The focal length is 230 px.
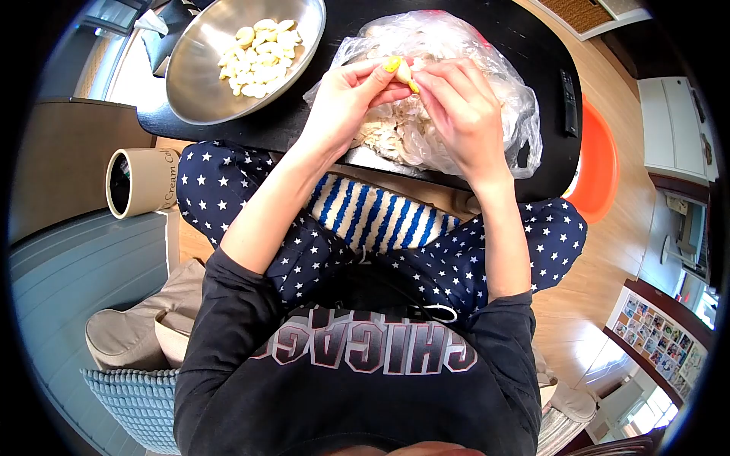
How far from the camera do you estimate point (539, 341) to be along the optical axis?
92.6 centimetres

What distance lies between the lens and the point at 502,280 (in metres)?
0.269

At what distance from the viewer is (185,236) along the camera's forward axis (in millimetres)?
765

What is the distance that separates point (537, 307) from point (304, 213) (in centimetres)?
110.6

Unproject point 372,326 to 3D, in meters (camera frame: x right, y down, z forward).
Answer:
(0.005, 0.098, 0.245)

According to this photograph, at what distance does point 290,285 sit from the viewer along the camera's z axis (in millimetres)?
366

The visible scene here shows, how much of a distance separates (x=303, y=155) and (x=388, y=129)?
14.7cm

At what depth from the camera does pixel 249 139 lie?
0.304 metres

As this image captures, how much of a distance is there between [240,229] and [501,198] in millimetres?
285

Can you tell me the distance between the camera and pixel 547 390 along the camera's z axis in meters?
0.484

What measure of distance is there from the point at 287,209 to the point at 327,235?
187 millimetres

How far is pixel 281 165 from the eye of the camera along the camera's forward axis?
204 millimetres

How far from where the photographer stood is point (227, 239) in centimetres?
25.2

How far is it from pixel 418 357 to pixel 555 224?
0.287m

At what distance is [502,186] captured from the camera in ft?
0.653

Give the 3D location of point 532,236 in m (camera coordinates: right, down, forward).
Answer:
(0.262, -0.001, 0.304)

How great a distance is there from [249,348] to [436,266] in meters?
0.352

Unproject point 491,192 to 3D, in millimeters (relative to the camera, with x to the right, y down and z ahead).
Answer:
(121, -43, 203)
